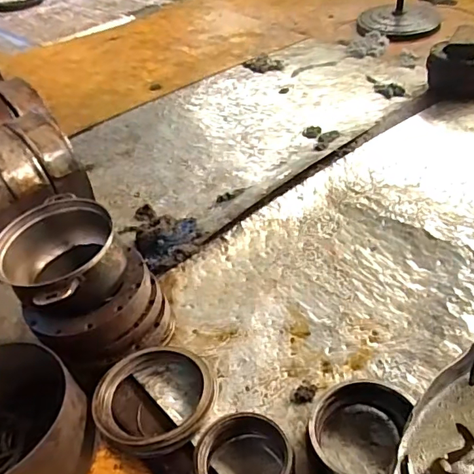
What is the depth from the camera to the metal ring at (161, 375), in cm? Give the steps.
Opposite edges: (91, 401), (214, 401)
Physical size across the line of sight ≈ 22.3 cm
Apparent size = 214 - 91 = 123 px
Focal length ≈ 470 px
Depth = focal length * physical size / apparent size = 470 * 22.3 / 123 = 85.2 cm
